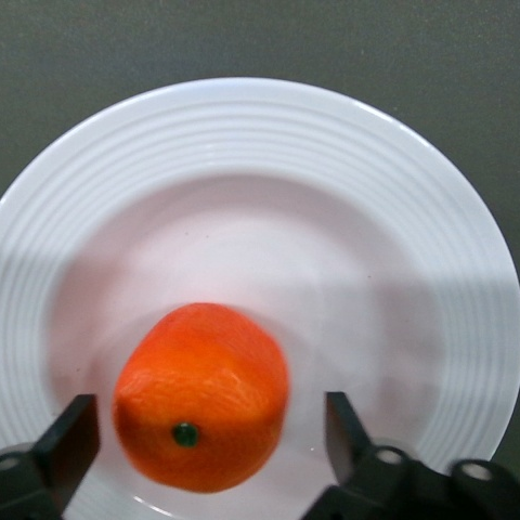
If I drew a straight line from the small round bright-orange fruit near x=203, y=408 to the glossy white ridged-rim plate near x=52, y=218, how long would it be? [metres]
Approx. 0.088 m.
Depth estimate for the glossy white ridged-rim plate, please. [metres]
Approx. 0.154 m.
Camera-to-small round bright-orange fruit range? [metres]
Approx. 0.136 m.
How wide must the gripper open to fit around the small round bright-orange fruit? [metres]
Approx. 0.060 m.
